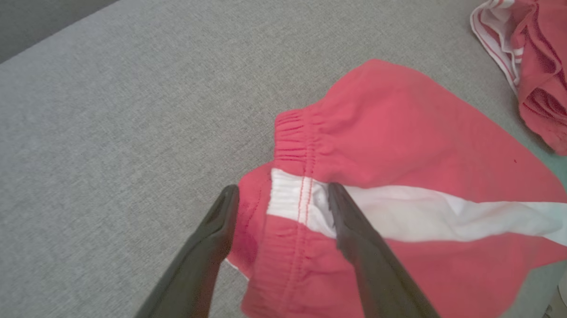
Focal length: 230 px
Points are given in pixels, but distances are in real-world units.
pixel column 84, row 164–pixel column 375, row 51 distance ... 232mm
pixel column 375, row 51 range from camera ... 199mm
measured depth of pixel column 84, row 164 ... 142mm
pixel column 447, row 58 distance from lens ... 213mm
depth at pixel column 64, row 41 ... 167mm
